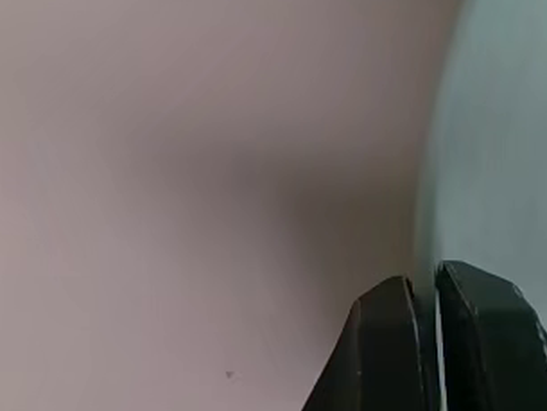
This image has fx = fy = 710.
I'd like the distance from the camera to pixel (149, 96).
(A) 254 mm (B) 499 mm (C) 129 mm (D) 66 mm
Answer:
(C)
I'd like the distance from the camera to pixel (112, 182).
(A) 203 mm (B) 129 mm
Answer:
(B)
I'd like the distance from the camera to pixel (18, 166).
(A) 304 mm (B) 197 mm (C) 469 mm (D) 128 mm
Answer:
(D)
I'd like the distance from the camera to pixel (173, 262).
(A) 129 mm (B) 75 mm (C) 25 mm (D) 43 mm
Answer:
(A)
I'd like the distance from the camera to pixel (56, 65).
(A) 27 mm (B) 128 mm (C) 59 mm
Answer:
(B)
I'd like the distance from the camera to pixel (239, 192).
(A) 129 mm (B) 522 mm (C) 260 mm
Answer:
(A)
